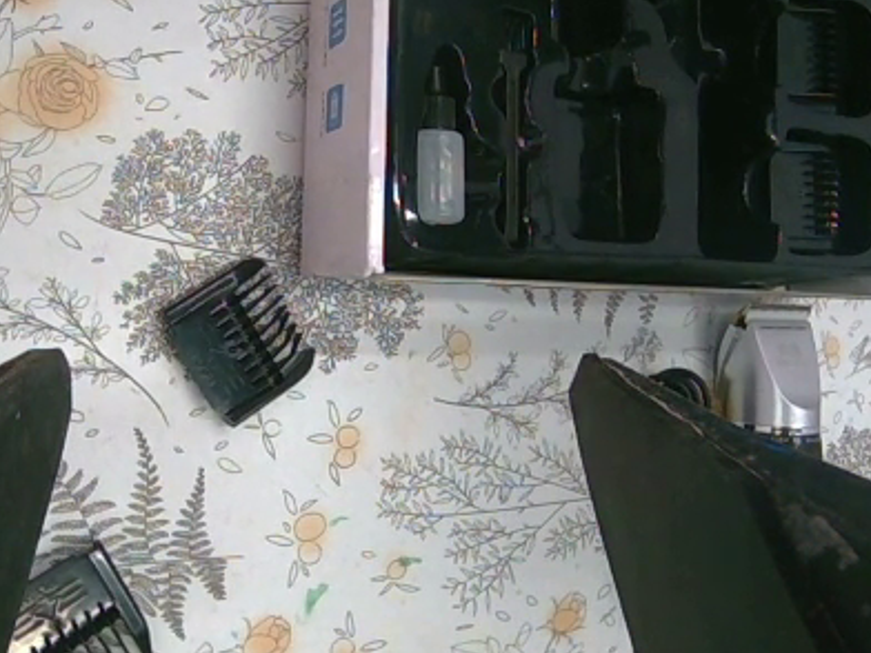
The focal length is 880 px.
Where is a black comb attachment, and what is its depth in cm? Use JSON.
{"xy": [236, 338], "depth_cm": 31.0}
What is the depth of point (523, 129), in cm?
31.0
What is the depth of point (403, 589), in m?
0.347
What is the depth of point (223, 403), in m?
0.307
